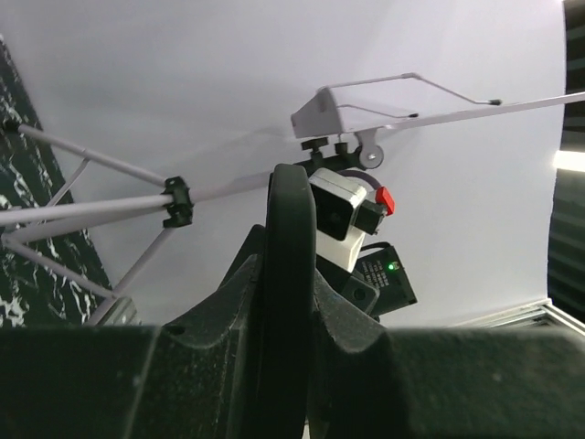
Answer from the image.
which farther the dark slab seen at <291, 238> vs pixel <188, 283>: pixel <188, 283>
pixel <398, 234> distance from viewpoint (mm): 765
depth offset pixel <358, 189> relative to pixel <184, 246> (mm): -491
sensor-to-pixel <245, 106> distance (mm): 664
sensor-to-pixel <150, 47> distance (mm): 628
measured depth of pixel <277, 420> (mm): 91
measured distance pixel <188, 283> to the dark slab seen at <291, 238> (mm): 718
